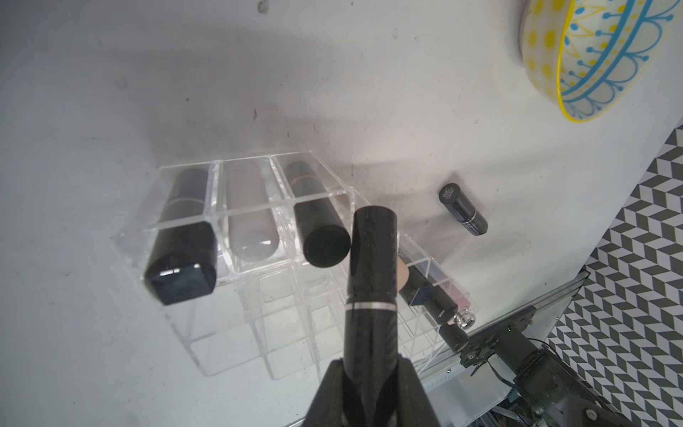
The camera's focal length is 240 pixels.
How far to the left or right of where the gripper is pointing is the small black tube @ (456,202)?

Right 3.5 in

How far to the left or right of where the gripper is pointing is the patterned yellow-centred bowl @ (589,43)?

Right 7.1 in

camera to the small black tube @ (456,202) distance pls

8.9 in

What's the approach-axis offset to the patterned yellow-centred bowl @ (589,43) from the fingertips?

6.8 in

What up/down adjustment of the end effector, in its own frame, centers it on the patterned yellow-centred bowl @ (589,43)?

Up 5.0 in

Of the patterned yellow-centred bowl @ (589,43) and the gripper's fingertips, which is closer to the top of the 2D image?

The patterned yellow-centred bowl @ (589,43)

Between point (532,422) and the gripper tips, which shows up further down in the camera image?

Point (532,422)

